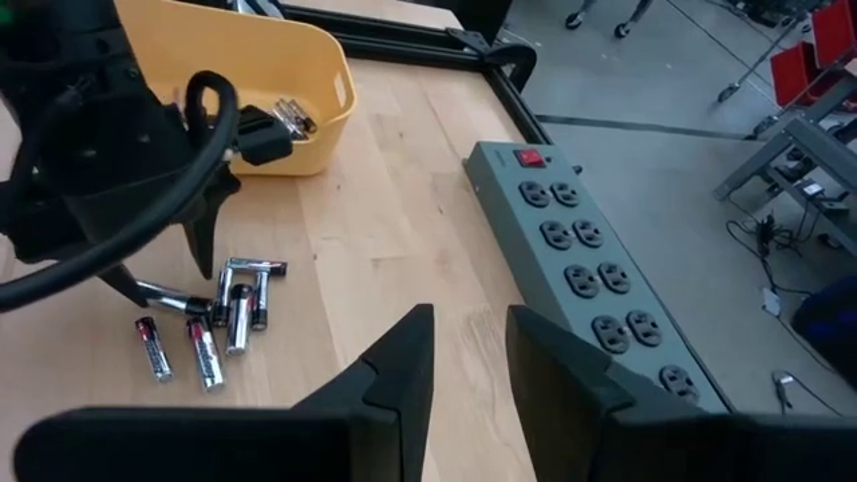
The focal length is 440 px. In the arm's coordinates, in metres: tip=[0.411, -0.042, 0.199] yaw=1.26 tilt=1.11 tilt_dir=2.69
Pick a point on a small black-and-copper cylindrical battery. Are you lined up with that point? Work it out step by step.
Small black-and-copper cylindrical battery: pixel (147, 330)
Where the gripper would land, going straight down: below the picture
Error right in the picture ≈ -0.141 m
Error up in the picture ≈ 0.080 m
Picture right, in the arm's axes = (cos(yaw), sin(yaw)) = (cos(1.26), sin(1.26)) = (0.306, 0.952)
Picture up, in the arm's axes = (-sin(yaw), cos(yaw)) = (-0.952, 0.306)
Move = error right × picture right + error up × picture up = -0.141 × (0.306, 0.952) + 0.080 × (-0.952, 0.306) = (-0.119, -0.110) m
Goal = tip + move = (0.411, -0.042) + (-0.119, -0.110) = (0.292, -0.152) m
Distance to move = √((-0.119)² + (-0.110)²) = 0.162 m
Lined up (within 0.02 m)? 0.162 ≥ 0.02, so no
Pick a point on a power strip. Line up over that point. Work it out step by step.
Power strip: pixel (584, 287)
Where the gripper would land, going straight down: below the picture
Error right in the picture ≈ 0.172 m
Error up in the picture ≈ 0.160 m
Picture right, in the arm's axes = (cos(yaw), sin(yaw)) = (cos(1.26), sin(1.26)) = (0.306, 0.952)
Picture up, in the arm's axes = (-sin(yaw), cos(yaw)) = (-0.952, 0.306)
Move = error right × picture right + error up × picture up = 0.172 × (0.306, 0.952) + 0.160 × (-0.952, 0.306) = (-0.100, 0.213) m
Goal = tip + move = (0.411, -0.042) + (-0.100, 0.213) = (0.311, 0.171) m
Distance to move = √((-0.100)² + 0.213²) = 0.235 m
Already lined up (within 0.02 m)? 0.235 ≥ 0.02, so no
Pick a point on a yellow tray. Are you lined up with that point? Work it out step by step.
Yellow tray: pixel (277, 58)
Where the gripper would land, going straight down: below the picture
Error right in the picture ≈ -0.127 m
Error up in the picture ≈ 0.359 m
Picture right, in the arm's axes = (cos(yaw), sin(yaw)) = (cos(1.26), sin(1.26)) = (0.306, 0.952)
Picture up, in the arm's axes = (-sin(yaw), cos(yaw)) = (-0.952, 0.306)
Move = error right × picture right + error up × picture up = -0.127 × (0.306, 0.952) + 0.359 × (-0.952, 0.306) = (-0.381, -0.011) m
Goal = tip + move = (0.411, -0.042) + (-0.381, -0.011) = (0.030, -0.053) m
Distance to move = √((-0.381)² + (-0.011)²) = 0.381 m
Lined up (within 0.02 m)? 0.381 ≥ 0.02, so no
